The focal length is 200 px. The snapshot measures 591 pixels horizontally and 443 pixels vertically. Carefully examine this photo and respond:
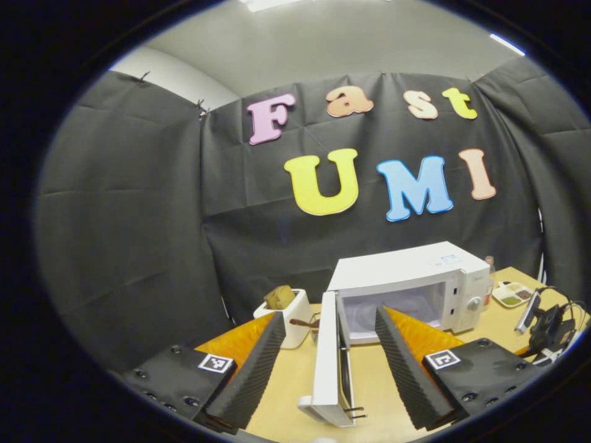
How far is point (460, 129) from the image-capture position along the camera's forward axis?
697 mm

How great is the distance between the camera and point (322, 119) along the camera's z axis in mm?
924

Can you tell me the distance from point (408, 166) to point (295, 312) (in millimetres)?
878

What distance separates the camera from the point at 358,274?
52.8cm

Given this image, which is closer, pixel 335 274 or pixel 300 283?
pixel 335 274

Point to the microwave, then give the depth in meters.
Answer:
(412, 271), 0.439 meters

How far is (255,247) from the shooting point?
94.6 centimetres

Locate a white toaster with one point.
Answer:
(286, 311)

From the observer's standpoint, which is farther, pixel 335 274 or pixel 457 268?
pixel 335 274

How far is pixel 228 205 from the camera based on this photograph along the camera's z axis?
0.959 meters

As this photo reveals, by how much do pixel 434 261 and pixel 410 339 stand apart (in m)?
0.501

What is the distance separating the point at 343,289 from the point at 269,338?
0.392 meters

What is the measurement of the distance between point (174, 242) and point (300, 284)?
2.108 ft

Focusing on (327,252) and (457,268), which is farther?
(327,252)

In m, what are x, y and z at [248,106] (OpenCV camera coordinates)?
(-0.333, -0.826, 1.031)

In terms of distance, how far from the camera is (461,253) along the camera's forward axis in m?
0.434

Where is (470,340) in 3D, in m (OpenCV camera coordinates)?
(0.495, 0.410, 0.292)

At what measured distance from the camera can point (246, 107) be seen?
1031 millimetres

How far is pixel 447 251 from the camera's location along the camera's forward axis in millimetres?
490
